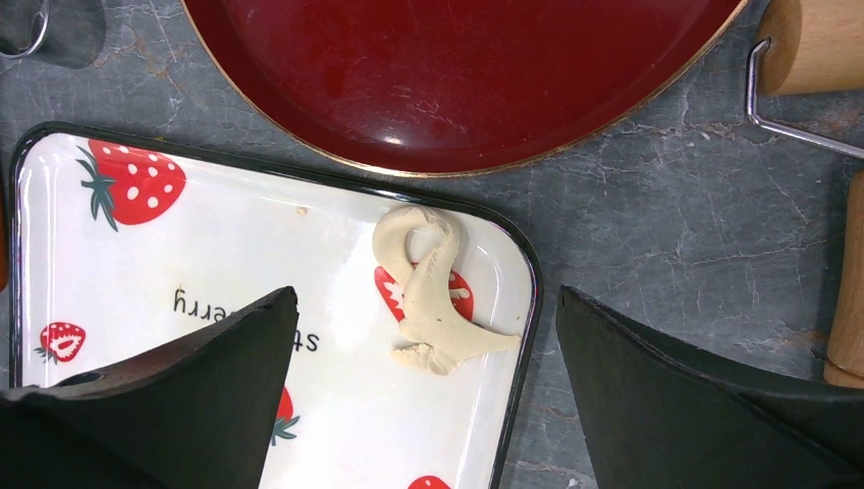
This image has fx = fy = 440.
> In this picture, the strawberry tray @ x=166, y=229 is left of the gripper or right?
left
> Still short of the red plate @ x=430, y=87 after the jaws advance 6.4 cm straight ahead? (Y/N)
Y
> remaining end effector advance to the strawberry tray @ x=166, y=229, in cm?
10.7 cm
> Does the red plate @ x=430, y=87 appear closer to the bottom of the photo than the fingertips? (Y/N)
N
